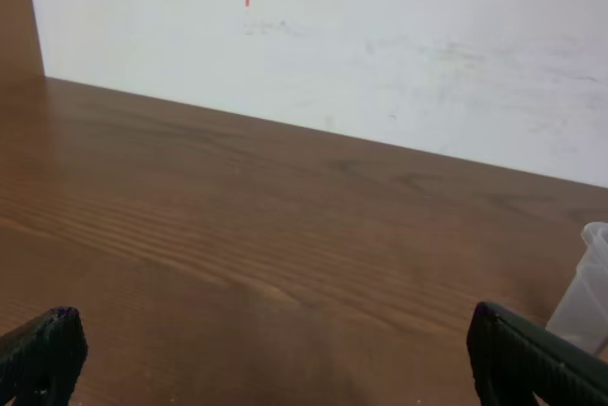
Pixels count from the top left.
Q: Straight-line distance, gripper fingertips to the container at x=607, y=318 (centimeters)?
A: 25.0 centimeters
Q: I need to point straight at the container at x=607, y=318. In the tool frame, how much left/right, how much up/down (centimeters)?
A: 20.0 centimeters to the right, then 10.4 centimeters down
